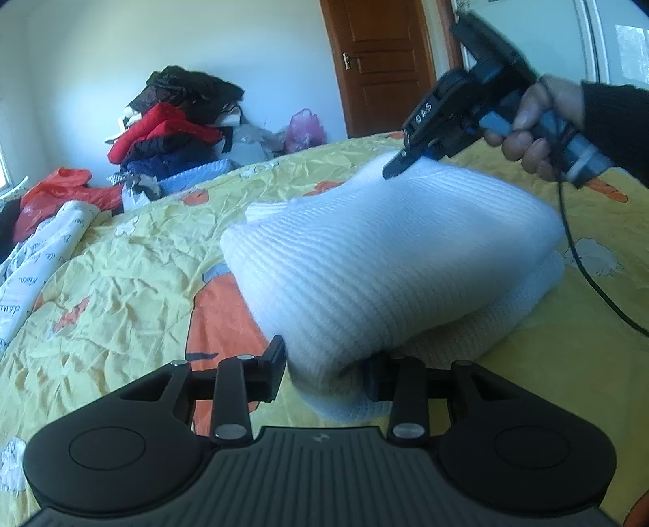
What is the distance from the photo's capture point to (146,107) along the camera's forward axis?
146.7 centimetres

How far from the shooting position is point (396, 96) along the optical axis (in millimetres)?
2221

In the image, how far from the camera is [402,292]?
0.422 feet

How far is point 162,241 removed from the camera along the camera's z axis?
43.9 cm

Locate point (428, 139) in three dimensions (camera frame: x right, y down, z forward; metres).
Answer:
(0.093, -0.114, 0.234)

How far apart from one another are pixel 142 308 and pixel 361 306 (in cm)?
27.0

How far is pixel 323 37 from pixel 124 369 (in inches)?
100.62

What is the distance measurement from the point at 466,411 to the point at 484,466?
0.023 m

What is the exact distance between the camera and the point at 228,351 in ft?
0.729

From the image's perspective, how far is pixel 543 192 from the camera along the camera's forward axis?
34.1 cm

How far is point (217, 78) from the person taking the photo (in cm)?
185.7

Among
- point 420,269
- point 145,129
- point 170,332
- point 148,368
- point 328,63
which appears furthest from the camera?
point 328,63

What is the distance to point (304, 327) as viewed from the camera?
4.89 inches

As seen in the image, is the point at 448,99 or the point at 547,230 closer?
the point at 547,230

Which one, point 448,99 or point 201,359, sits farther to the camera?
point 201,359

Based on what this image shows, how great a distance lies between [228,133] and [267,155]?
11.68 inches

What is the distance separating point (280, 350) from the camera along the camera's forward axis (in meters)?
0.120

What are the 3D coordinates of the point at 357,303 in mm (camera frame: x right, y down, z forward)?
(15, 12, 123)

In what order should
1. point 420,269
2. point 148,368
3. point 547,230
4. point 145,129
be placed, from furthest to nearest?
1. point 145,129
2. point 148,368
3. point 547,230
4. point 420,269

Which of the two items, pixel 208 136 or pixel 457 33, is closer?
pixel 457 33

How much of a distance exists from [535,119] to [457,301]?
16.3cm

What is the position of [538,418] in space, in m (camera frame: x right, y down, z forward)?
(0.054, 0.036, 0.055)

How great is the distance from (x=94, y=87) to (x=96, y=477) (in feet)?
9.379
